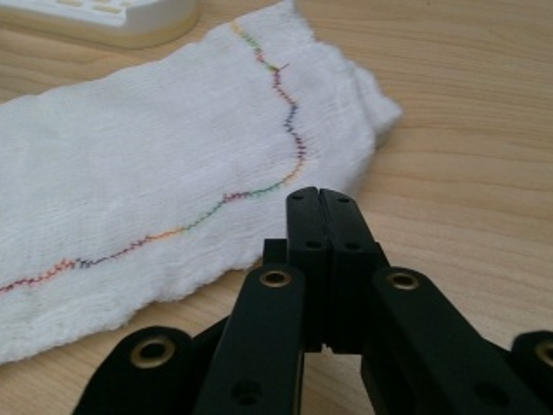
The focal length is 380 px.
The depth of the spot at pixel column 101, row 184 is 15.9 centimetres.
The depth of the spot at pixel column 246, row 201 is 14.8 centimetres.
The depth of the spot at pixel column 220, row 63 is 20.3 centimetres.
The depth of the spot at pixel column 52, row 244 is 14.5 centimetres.
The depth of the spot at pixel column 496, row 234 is 13.8 centimetres.
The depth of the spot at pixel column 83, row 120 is 18.5 centimetres.
